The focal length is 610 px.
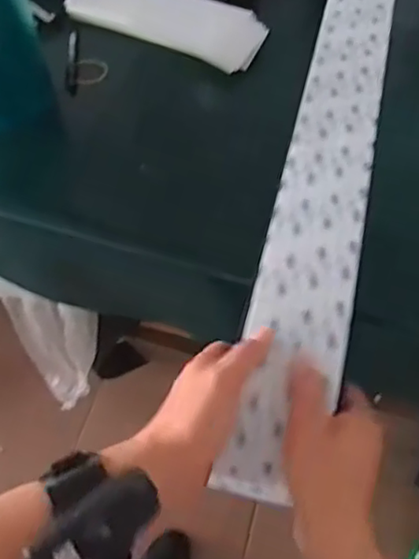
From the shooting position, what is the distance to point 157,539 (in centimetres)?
125.5

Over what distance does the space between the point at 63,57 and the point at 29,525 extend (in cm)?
67.1

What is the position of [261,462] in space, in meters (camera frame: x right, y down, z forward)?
(0.039, 0.132, 0.477)

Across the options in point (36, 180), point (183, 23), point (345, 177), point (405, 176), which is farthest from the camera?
point (405, 176)

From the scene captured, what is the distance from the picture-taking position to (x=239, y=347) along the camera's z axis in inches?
18.28

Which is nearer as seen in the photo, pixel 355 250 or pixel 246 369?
pixel 246 369

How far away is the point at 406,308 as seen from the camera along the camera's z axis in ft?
3.899

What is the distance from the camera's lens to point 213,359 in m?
0.462

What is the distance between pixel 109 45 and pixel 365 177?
50.2cm

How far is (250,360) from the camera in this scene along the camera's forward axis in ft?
1.522

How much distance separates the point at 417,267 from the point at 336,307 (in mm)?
749

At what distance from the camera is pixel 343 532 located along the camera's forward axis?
0.431 m

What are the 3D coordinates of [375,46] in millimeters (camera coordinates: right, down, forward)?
(183, -255, 636)

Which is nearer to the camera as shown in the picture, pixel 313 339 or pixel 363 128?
pixel 313 339

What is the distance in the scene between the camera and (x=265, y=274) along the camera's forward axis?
0.505 m

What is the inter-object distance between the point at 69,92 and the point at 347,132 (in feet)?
1.420

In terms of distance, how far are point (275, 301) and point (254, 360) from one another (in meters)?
0.053

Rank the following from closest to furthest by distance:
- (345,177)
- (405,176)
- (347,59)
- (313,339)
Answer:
(313,339) < (345,177) < (347,59) < (405,176)

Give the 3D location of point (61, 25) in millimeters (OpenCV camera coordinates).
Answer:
(-222, -379, 889)

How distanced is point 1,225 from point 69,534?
49.6 centimetres

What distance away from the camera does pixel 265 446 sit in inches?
18.62

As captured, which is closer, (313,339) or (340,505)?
(340,505)

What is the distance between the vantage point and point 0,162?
0.785 meters
